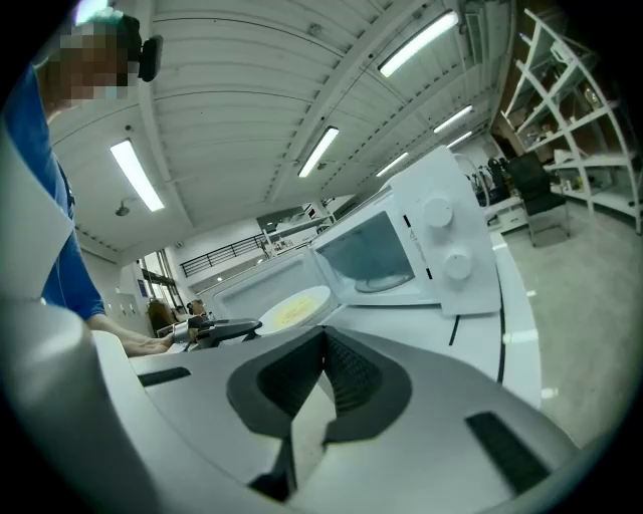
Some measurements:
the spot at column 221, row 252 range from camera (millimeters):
3865
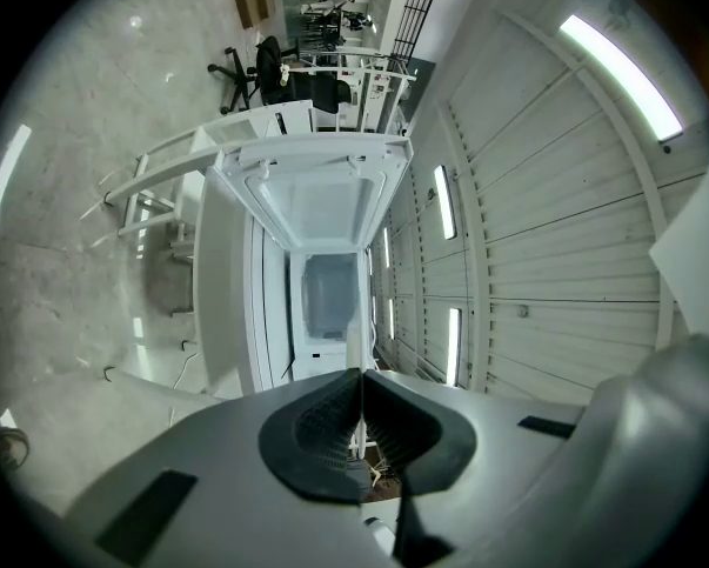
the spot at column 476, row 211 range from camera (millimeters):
1935
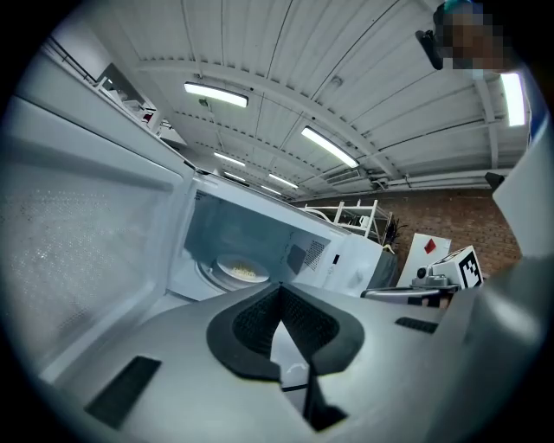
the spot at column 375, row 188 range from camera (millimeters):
2641
